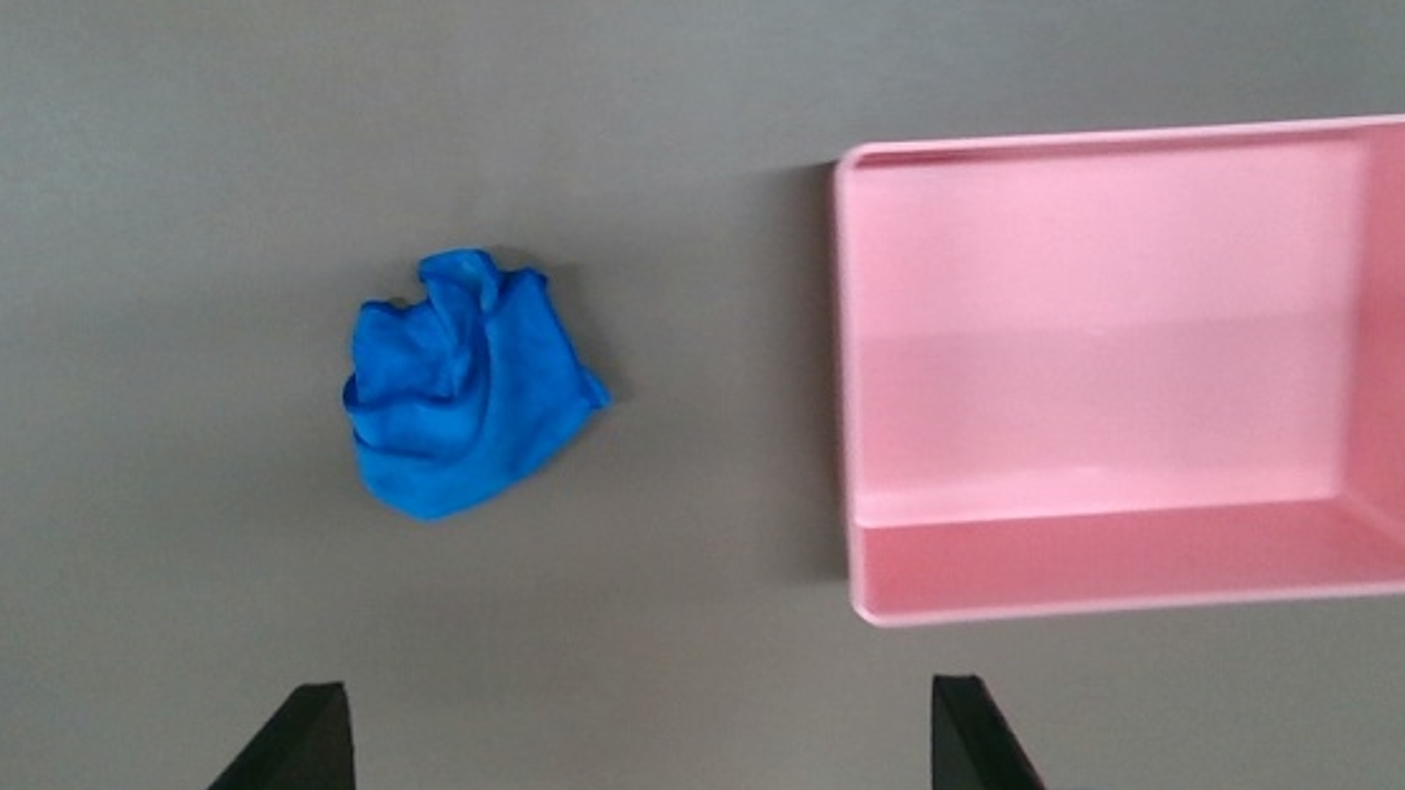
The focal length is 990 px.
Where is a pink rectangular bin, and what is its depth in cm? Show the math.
Position in the image: (1177, 367)
Opposite edges: (1169, 130), (1195, 602)
Size in pixels = √((1195 - 1169)² + (602 - 130)²) = 473 px
True size ≈ 25.3 cm
Distance = focal length × true size / size in pixels = 990 × 25.3 / 473 = 53.0 cm
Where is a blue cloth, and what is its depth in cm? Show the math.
Position in the image: (466, 387)
Opposite edges: (353, 435), (559, 323)
Size in pixels = √((559 - 353)² + (435 - 323)²) = 234 px
True size ≈ 13.4 cm
Distance = focal length × true size / size in pixels = 990 × 13.4 / 234 = 56.7 cm
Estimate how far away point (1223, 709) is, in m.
0.62
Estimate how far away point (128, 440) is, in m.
0.58
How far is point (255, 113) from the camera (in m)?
0.54
